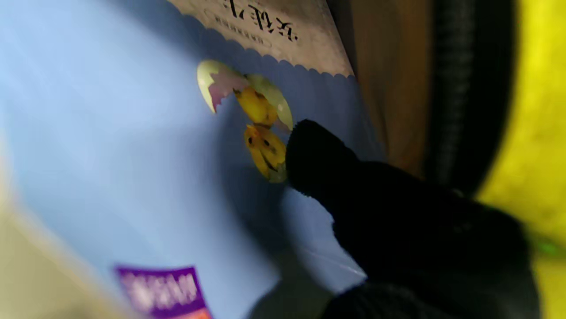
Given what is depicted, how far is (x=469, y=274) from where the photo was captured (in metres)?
0.048
